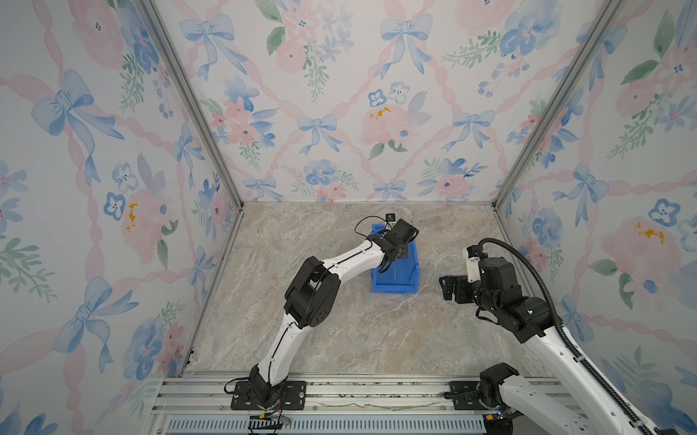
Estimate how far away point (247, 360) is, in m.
0.820
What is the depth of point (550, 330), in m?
0.489
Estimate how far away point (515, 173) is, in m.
1.094
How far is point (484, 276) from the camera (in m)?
0.582
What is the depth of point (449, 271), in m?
1.007
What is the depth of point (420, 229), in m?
1.129
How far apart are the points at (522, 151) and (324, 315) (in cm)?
97.5
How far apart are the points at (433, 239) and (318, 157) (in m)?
0.569
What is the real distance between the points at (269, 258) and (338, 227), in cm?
30.5
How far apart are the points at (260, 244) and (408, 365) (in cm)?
69.3
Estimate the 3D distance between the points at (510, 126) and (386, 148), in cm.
44.7
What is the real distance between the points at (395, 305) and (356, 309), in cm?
13.5
